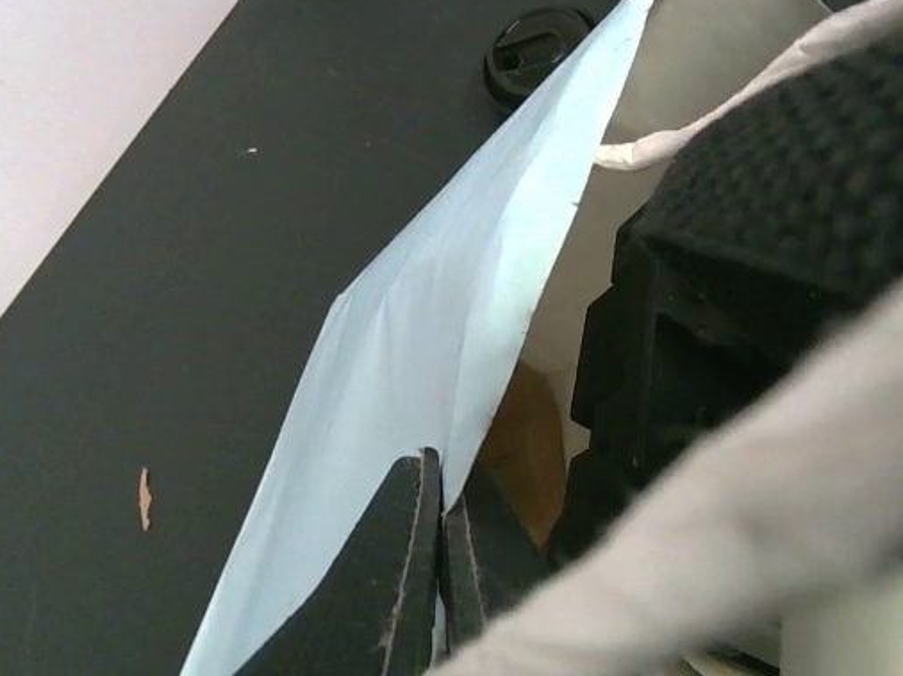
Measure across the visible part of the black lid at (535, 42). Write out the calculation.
Physical span ≈ 7.6 cm
Opposite edges: (490, 89), (569, 9)
Span in pixels = √((569 - 490)² + (89 - 9)²) = 112 px
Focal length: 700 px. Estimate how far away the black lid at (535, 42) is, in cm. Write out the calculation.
Distance from the camera = focal length · physical span / span in pixels = 700 · 7.6 / 112 = 47.5 cm
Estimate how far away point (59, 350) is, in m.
0.53
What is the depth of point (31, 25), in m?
0.58
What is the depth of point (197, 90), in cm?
66.9
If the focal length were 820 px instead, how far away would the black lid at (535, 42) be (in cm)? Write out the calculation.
Distance from the camera = focal length · physical span / span in pixels = 820 · 7.6 / 112 = 55.6 cm
